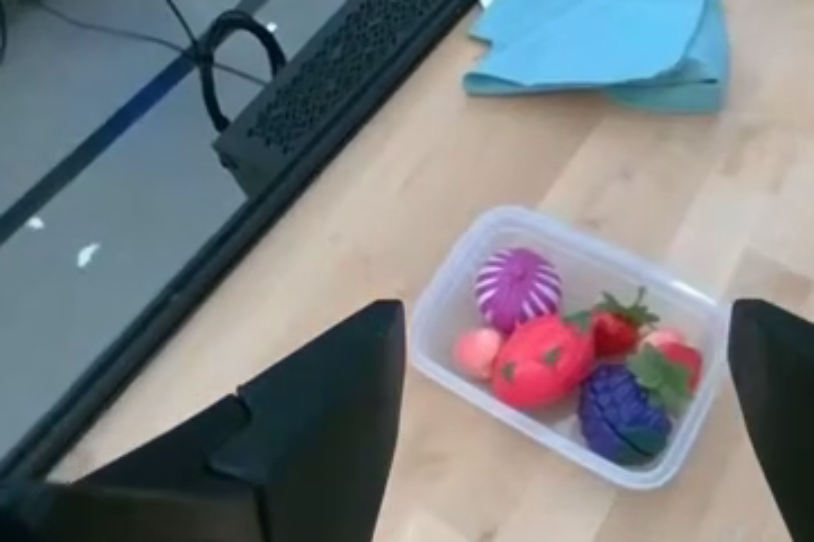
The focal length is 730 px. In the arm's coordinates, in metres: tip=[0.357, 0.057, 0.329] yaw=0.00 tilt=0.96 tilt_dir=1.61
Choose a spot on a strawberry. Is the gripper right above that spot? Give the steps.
Strawberry: at (619, 320)
Spot straight below the gripper: below the picture
Offset right in the picture ≈ 0.040 m
Offset up in the picture ≈ 0.154 m
Picture right, in the arm's axes = (cos(yaw), sin(yaw)) = (cos(0.00), sin(0.00)) = (1.000, 0.000)
Picture up, in the arm's axes = (-sin(yaw), cos(yaw)) = (0.000, 1.000)
Move = offset right × picture right + offset up × picture up = 0.040 × (1.000, 0.000) + 0.154 × (0.000, 1.000) = (0.040, 0.154) m
New position = tip + move = (0.357, 0.057) + (0.040, 0.154) = (0.397, 0.211) m
Length of the move = √(0.040² + 0.154²) = 0.159 m
Lined up (within 0.02 m)? 0.159 ≥ 0.02, so no
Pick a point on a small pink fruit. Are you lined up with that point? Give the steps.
Small pink fruit: at (480, 342)
Spot straight below the gripper: below the picture
Offset right in the picture ≈ -0.045 m
Offset up in the picture ≈ 0.141 m
Picture right, in the arm's axes = (cos(yaw), sin(yaw)) = (cos(0.00), sin(0.00)) = (1.000, 0.000)
Picture up, in the arm's axes = (-sin(yaw), cos(yaw)) = (0.000, 1.000)
Move = offset right × picture right + offset up × picture up = -0.045 × (1.000, 0.000) + 0.141 × (0.000, 1.000) = (-0.045, 0.141) m
New position = tip + move = (0.357, 0.057) + (-0.045, 0.141) = (0.312, 0.198) m
Length of the move = √((-0.045)² + 0.141²) = 0.148 m
Lined up (within 0.02 m)? 0.148 ≥ 0.02, so no
